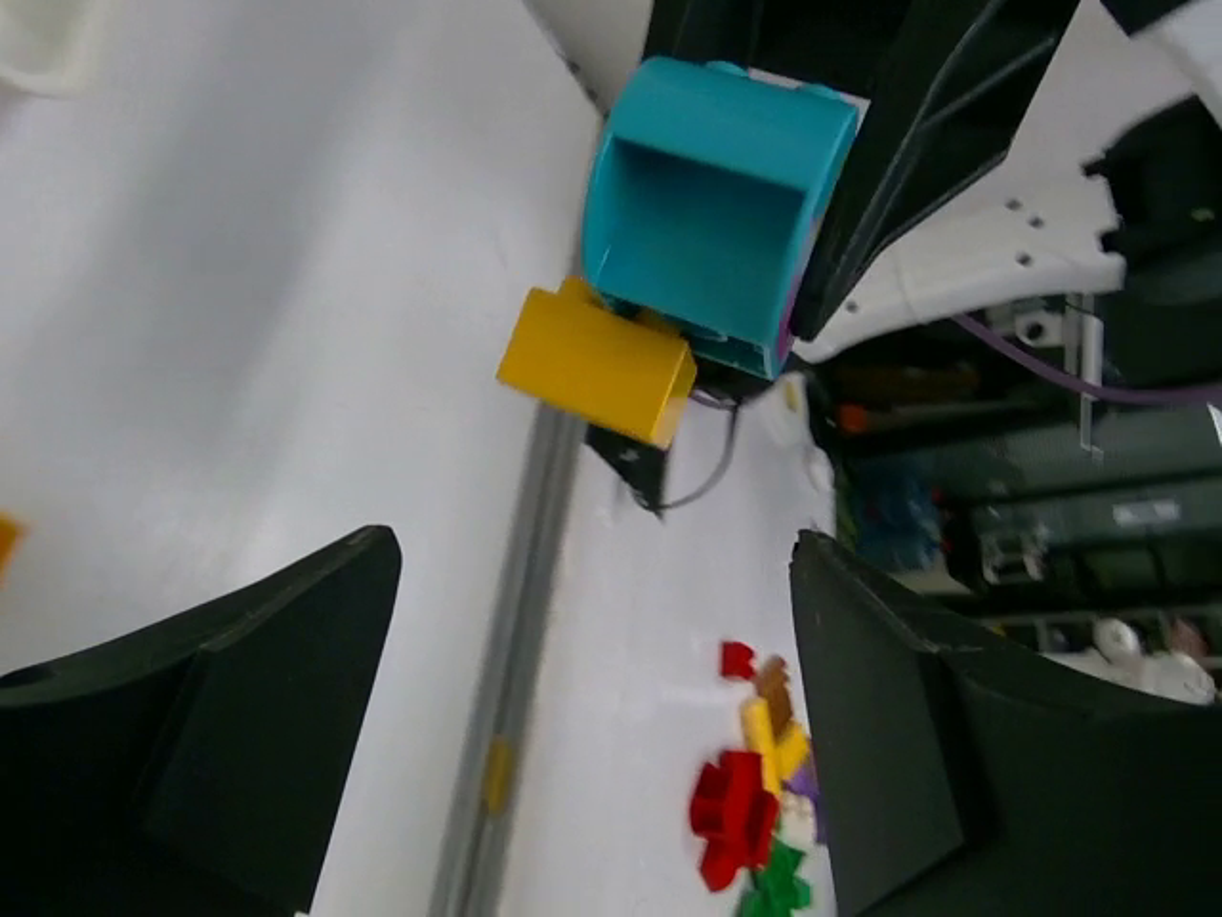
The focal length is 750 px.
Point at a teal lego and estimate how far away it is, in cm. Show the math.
Location: (718, 161)
Opposite edges: (672, 320), (746, 75)
Size in the image = √((746 - 672)² + (320 - 75)²) = 256 px
True size ≈ 3.7 cm
Distance from the camera = focal length × true size / size in the image = 750 × 3.7 / 256 = 10.8 cm
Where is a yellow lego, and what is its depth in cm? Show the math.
Location: (604, 367)
Opposite edges: (580, 413), (621, 318)
Size in the image = √((621 - 580)² + (413 - 318)²) = 103 px
True size ≈ 1.9 cm
Distance from the camera = focal length × true size / size in the image = 750 × 1.9 / 103 = 13.8 cm
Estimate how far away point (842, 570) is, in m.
0.12
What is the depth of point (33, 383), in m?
0.25
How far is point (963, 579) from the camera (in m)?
4.35
